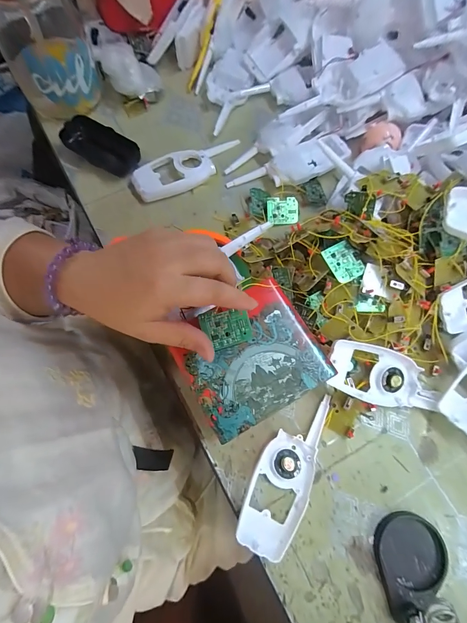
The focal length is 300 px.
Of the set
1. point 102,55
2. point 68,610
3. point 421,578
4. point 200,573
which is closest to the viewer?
point 68,610

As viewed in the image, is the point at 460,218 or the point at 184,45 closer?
the point at 460,218

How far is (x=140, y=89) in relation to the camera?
1.510 ft

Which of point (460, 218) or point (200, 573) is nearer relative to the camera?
point (460, 218)

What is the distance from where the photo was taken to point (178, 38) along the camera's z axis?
462 mm

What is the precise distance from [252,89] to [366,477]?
1.798 ft

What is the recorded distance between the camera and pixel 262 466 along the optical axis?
30.9 cm

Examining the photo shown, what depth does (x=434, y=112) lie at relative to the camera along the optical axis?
1.400ft

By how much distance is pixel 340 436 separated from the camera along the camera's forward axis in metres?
0.331

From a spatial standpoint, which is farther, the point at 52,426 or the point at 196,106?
the point at 196,106

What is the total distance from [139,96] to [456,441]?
0.618 m

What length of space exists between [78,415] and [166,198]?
293 millimetres

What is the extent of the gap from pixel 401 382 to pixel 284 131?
1.158 feet

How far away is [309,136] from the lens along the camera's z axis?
1.462 ft

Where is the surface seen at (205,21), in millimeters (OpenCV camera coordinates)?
(-41, -412, 460)

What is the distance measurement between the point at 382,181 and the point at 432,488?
1.121 feet

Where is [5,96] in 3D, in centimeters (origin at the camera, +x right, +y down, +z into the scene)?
(-43.8, -40.8, 59.4)

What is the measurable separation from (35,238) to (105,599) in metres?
0.323

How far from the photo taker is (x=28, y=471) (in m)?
0.207

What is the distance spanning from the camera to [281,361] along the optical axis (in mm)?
263

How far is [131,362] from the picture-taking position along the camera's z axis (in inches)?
16.79

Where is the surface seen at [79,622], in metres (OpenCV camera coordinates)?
(-0.106, 0.214, 0.193)

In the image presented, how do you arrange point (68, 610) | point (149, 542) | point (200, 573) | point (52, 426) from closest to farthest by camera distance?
point (68, 610), point (52, 426), point (149, 542), point (200, 573)
